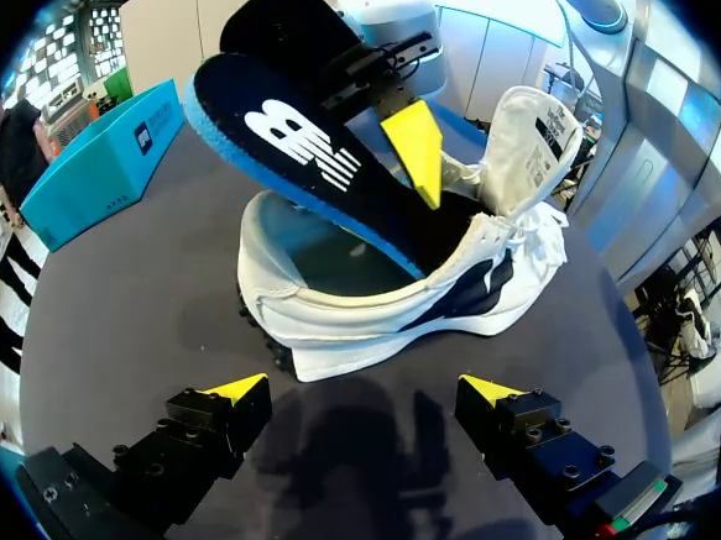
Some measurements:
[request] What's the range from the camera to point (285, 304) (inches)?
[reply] 4.6 in
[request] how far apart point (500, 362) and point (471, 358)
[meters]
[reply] 0.027 m
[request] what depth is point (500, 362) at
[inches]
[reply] 7.2 in
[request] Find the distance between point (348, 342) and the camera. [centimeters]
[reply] 14.3 cm
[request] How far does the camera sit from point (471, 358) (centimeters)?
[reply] 18.6 cm
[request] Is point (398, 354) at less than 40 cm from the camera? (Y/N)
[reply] Y
